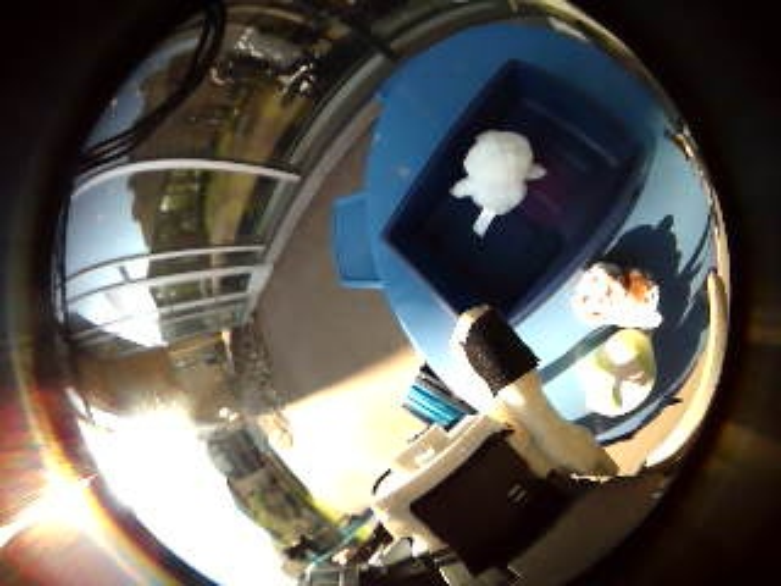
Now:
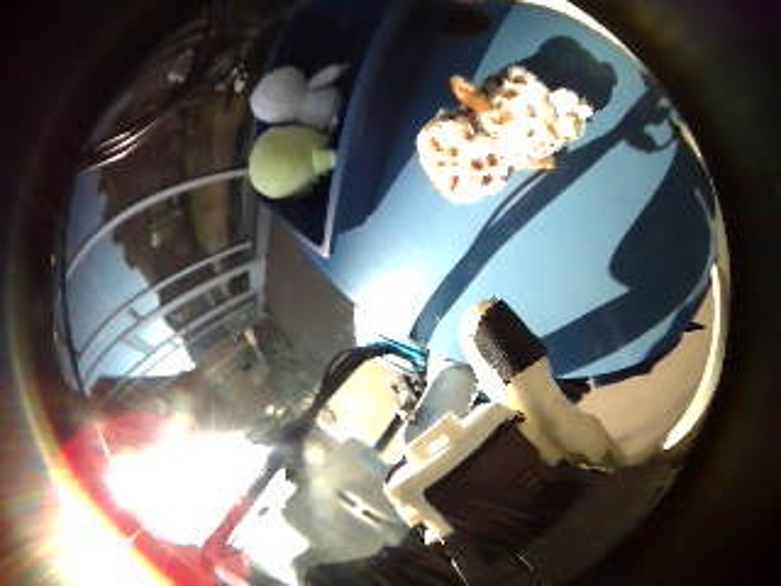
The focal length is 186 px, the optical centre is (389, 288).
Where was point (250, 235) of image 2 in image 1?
[266, 239]
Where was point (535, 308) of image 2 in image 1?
[590, 398]
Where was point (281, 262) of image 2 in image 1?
[289, 276]
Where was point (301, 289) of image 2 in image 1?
[302, 309]
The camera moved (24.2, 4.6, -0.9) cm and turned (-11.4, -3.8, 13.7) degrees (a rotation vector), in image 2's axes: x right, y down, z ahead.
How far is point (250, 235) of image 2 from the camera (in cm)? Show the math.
Match in image 1: (266, 239)
Lens distortion: too large to triangulate
Estimated depth ≈ 200.5 cm
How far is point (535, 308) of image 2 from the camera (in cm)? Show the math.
Match in image 1: (590, 398)
Lens distortion: too large to triangulate
Estimated depth ≈ 20.5 cm
